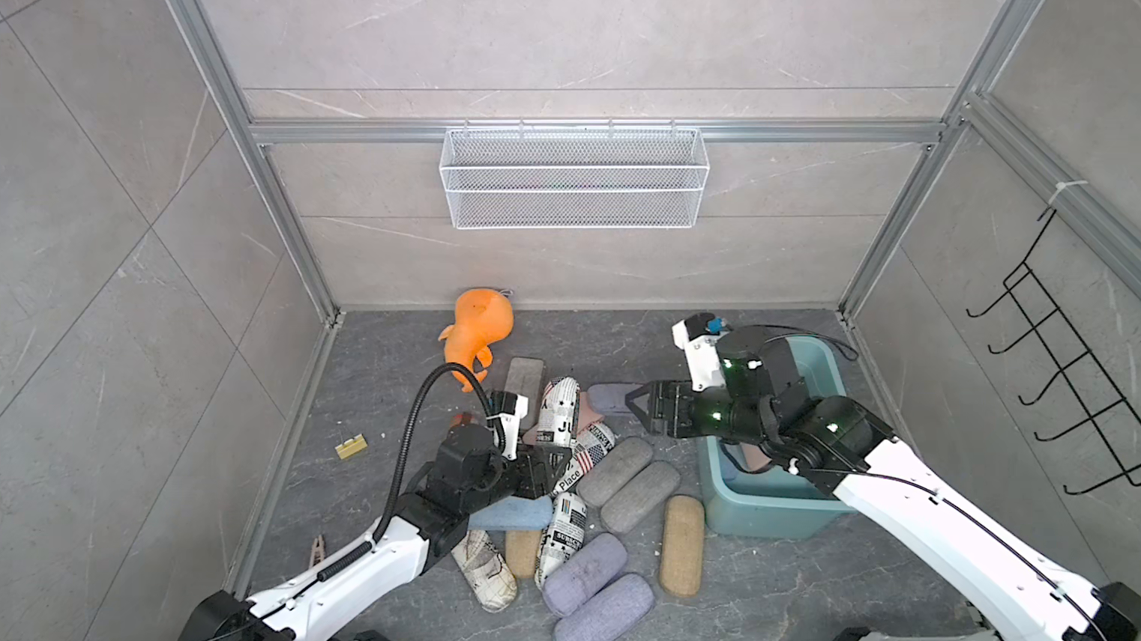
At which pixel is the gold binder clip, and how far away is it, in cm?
(348, 448), 98.8 cm
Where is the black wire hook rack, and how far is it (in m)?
(1108, 409), 0.642 m
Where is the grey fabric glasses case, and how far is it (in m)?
(648, 490), 0.916 m
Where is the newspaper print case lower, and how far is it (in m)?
(567, 533), 0.861 m
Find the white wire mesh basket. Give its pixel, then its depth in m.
(492, 183), 0.901 m
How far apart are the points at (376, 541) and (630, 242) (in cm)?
78.9
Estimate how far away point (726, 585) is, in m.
0.853
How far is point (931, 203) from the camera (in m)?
1.028
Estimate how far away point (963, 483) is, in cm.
93.8
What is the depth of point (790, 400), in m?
0.536
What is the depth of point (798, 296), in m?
1.265
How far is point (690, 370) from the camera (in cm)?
64.1
